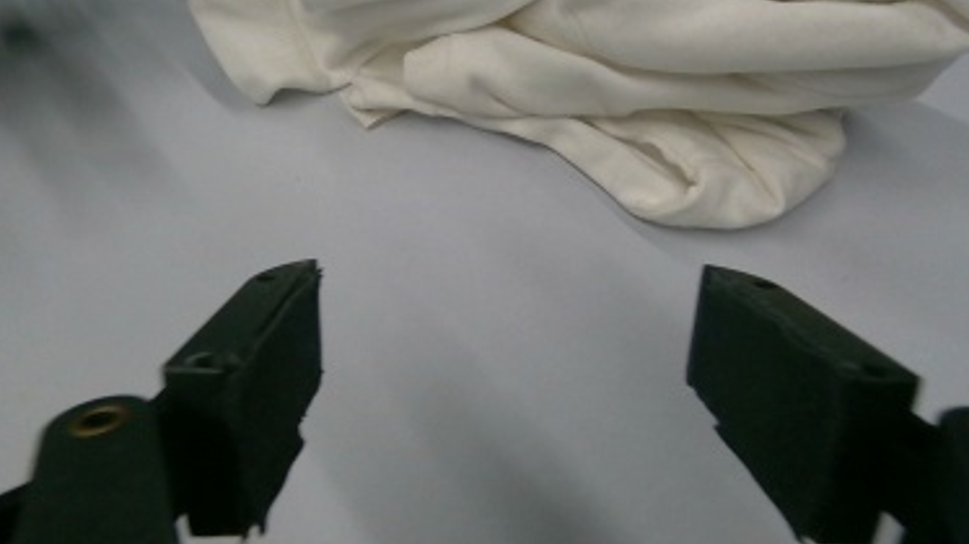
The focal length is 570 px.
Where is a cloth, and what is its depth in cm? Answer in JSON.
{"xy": [625, 60], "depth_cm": 16.3}
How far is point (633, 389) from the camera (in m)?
0.151
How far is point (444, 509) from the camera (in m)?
0.140
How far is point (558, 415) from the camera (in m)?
0.150
